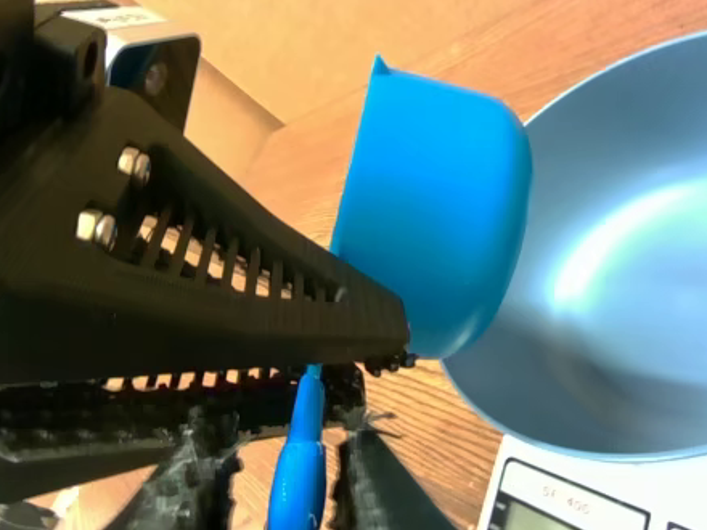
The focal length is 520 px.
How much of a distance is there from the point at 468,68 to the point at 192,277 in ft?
1.72

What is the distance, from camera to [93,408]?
90 mm

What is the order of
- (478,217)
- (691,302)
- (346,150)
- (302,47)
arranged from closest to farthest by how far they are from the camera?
(478,217) → (691,302) → (346,150) → (302,47)

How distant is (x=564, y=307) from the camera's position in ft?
0.90

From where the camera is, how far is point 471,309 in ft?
0.41

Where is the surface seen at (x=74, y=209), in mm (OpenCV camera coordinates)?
(-41, -8, 72)

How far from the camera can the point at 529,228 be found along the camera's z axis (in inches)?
10.96

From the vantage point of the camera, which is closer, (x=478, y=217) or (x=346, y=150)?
(x=478, y=217)

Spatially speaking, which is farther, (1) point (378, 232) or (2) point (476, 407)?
(2) point (476, 407)

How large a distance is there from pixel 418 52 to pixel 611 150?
432 millimetres

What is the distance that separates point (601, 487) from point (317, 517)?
201 millimetres

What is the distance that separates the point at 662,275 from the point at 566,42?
274 millimetres

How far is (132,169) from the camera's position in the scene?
0.09 metres

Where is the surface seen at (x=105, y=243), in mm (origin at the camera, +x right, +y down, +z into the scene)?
(-36, -3, 72)

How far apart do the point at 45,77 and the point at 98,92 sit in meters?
0.01

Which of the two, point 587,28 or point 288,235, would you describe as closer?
point 288,235

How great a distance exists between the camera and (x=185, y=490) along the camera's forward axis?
0.209 feet

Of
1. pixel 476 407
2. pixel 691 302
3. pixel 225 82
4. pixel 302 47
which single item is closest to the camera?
pixel 476 407

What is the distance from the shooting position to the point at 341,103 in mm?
756

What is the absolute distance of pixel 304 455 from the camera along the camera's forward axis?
0.252 ft

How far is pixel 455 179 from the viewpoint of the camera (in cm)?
11.9

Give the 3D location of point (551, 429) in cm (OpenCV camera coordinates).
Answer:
(7.1, 6.0, 20.0)
